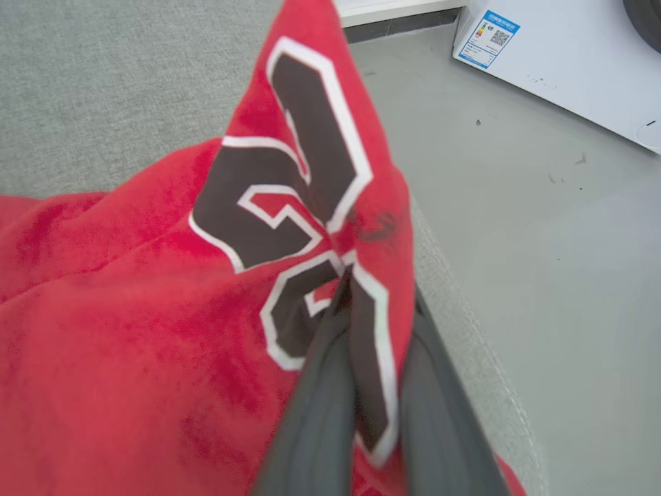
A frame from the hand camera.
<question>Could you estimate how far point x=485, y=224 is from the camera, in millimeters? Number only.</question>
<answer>598</answer>
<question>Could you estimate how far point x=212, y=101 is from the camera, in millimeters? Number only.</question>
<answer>176</answer>
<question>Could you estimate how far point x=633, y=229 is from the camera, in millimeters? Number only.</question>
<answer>614</answer>
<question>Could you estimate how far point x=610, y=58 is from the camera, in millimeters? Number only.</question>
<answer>549</answer>
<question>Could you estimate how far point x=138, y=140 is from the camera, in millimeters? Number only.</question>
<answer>160</answer>
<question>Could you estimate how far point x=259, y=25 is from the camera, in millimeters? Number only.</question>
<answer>204</answer>
